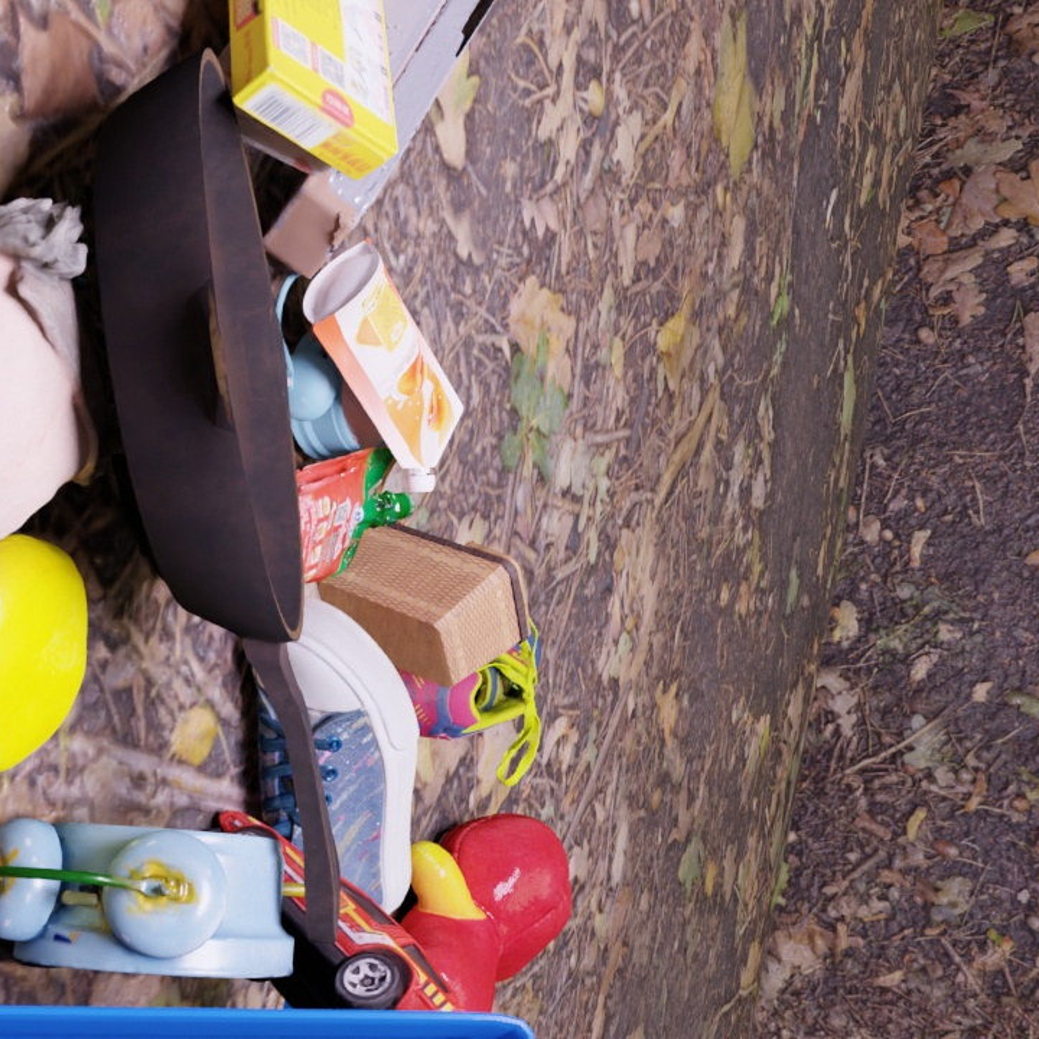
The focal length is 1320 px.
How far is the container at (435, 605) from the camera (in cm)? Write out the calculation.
Edges: (365, 532), (500, 656)
Actual size across the line of sight: about 10.5 cm
Size in the image = sqrt((500 - 365)^2 + (656 - 532)^2) = 183 px
Distance from the camera = focal length * actual size / size in the image = 1320 * 10.5 / 183 = 75.7 cm
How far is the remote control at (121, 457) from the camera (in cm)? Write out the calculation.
Edges: (101, 340), (158, 576)
Actual size across the line of sight: about 10.9 cm
Size in the image = sqrt((158 - 101)^2 + (576 - 340)^2) = 243 px
Distance from the camera = focal length * actual size / size in the image = 1320 * 10.9 / 243 = 59.2 cm
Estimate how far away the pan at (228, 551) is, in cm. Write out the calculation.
Edges: (188, 55), (312, 940)
Actual size across the line of sight: about 35.8 cm
Size in the image = sqrt((312 - 188)^2 + (940 - 55)^2) = 894 px
Distance from the camera = focal length * actual size / size in the image = 1320 * 35.8 / 894 = 52.9 cm
